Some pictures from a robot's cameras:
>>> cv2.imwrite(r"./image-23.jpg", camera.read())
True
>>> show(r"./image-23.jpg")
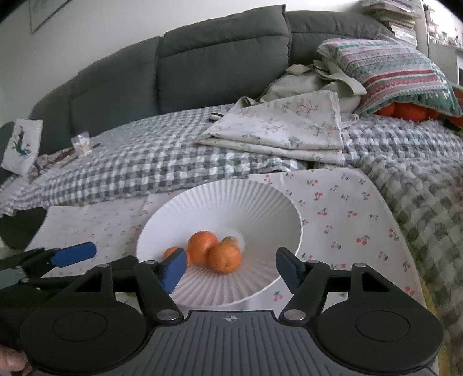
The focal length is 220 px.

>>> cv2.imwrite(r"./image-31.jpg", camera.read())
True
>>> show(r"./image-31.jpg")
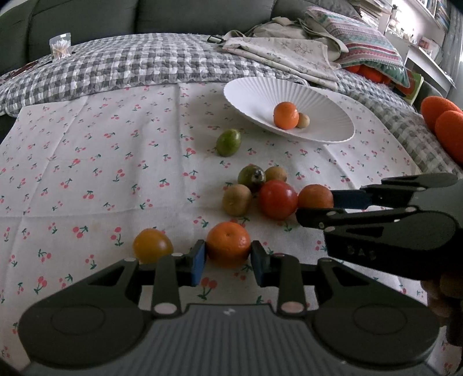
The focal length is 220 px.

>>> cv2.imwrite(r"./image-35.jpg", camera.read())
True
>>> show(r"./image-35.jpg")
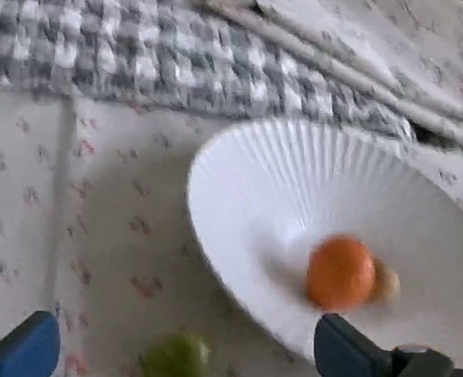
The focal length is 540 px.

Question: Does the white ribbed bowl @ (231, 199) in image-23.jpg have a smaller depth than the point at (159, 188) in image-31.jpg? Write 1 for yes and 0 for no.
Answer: 0

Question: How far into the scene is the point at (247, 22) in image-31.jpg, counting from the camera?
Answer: approximately 68cm

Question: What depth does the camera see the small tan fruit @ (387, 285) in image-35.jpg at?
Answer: approximately 31cm

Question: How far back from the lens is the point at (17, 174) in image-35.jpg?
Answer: approximately 31cm

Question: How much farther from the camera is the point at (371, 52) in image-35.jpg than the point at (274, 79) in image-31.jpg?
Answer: 15cm

